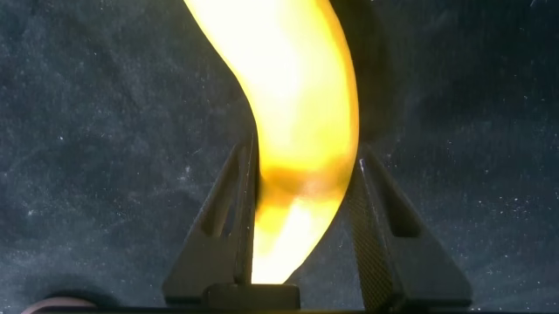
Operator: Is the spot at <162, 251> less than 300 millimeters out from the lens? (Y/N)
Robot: Y
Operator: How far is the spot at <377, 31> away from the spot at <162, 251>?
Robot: Roughly 153 millimeters.
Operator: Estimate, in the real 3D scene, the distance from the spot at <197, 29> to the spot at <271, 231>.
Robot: Roughly 78 millimeters in a straight line.
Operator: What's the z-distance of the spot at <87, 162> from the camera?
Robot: Maybe 128 millimeters.
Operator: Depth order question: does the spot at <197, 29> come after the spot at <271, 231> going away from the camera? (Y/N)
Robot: N
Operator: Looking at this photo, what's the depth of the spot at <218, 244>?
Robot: About 75 millimeters from the camera.
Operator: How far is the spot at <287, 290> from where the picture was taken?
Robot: 62 millimeters.
